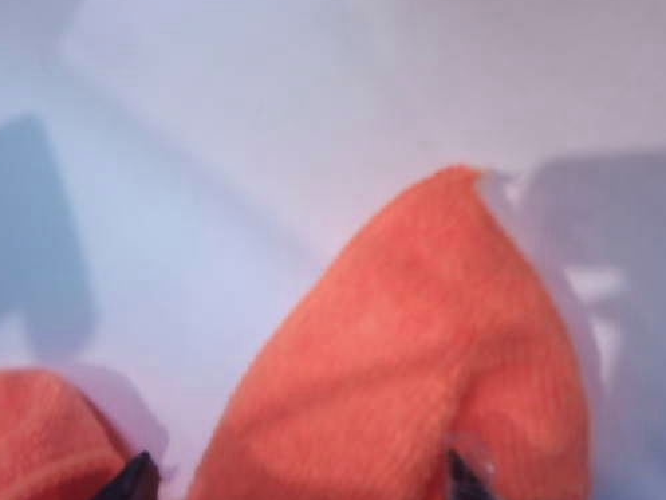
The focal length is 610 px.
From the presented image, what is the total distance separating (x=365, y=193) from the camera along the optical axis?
154 mm

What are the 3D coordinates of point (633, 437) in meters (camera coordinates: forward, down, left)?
(0.125, 0.038, -0.062)

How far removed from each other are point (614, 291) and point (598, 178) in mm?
25

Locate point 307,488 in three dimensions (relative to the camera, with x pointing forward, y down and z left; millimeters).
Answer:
(103, 39, 4)

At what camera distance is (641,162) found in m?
0.129

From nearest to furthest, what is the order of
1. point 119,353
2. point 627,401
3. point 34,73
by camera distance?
point 627,401
point 119,353
point 34,73

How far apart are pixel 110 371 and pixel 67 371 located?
0.052ft

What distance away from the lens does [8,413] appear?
0.593 ft

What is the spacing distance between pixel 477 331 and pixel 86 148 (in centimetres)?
14.3

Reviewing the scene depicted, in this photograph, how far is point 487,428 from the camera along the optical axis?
0.103m

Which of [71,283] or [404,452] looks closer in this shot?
[404,452]

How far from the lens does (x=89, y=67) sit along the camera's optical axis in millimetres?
197

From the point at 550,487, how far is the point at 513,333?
0.026 meters

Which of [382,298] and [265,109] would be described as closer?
[382,298]

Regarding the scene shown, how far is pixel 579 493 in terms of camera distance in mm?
109

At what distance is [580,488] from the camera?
0.109 m

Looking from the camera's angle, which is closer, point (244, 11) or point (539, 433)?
point (539, 433)

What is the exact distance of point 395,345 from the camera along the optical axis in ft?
0.348

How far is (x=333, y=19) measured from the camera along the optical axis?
0.534ft

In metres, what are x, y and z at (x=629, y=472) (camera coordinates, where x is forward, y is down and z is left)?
(0.124, 0.045, -0.060)

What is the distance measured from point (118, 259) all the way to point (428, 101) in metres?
0.102

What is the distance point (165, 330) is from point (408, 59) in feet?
0.325

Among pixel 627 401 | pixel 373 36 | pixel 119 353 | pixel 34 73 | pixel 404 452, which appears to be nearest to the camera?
pixel 404 452
